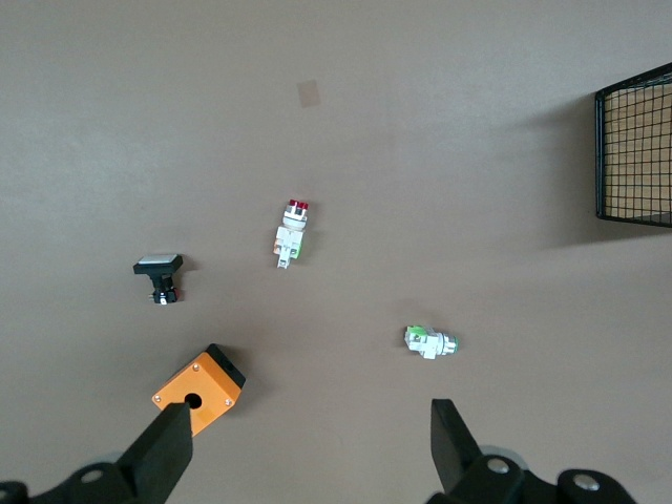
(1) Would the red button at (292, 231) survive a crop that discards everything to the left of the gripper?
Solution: No.
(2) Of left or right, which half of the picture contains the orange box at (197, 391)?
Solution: Left.
